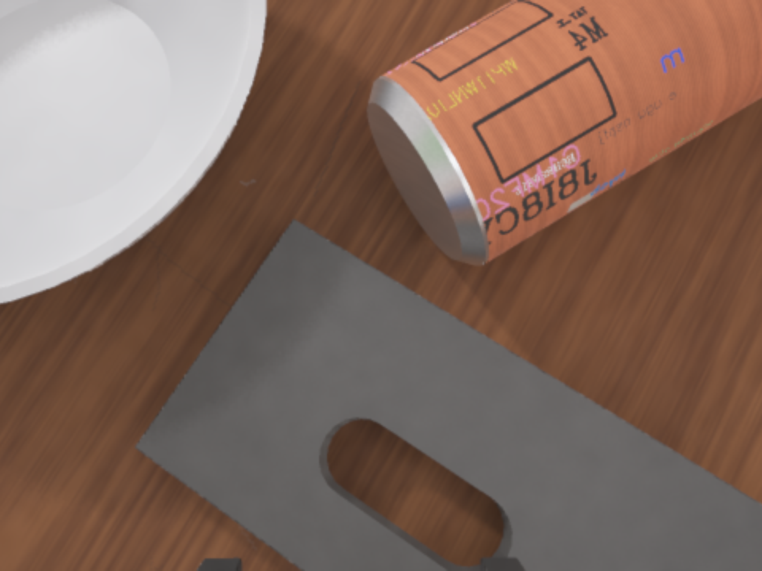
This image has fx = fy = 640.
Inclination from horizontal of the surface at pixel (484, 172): 32 degrees
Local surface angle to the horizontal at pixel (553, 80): 11 degrees
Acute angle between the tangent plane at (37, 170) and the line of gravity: 90 degrees
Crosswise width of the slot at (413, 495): 2 cm
